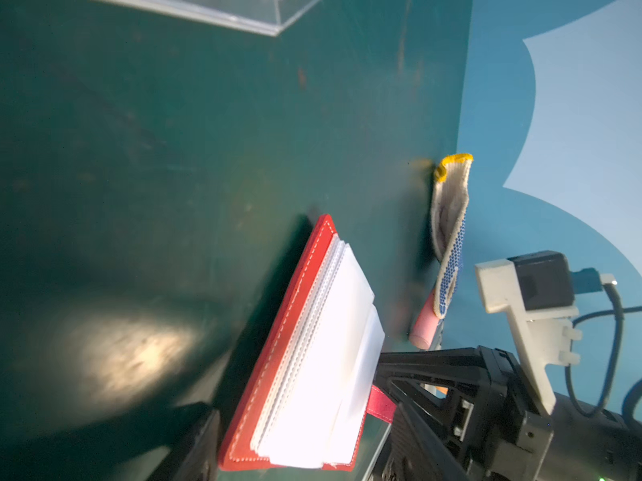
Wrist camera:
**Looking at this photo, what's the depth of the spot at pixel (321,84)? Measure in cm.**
Looks like 12.4 cm.

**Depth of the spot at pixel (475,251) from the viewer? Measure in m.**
Approximately 0.533 m.

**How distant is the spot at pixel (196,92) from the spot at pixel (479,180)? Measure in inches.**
About 21.1 in.

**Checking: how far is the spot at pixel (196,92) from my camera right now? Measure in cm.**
Maybe 7.4 cm.

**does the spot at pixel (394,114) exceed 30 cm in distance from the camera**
No

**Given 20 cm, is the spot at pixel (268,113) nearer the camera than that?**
Yes

